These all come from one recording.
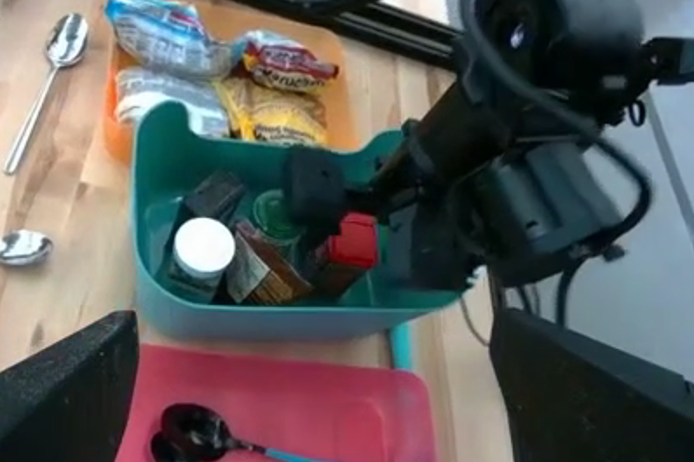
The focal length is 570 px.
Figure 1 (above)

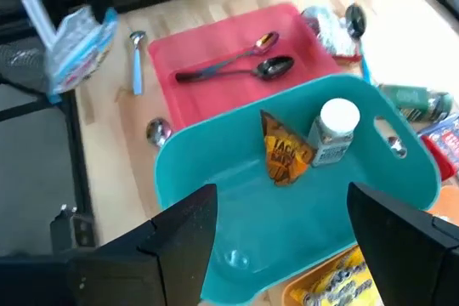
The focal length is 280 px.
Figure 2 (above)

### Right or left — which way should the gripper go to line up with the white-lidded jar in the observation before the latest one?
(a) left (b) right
a

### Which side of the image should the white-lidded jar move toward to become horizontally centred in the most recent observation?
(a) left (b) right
a

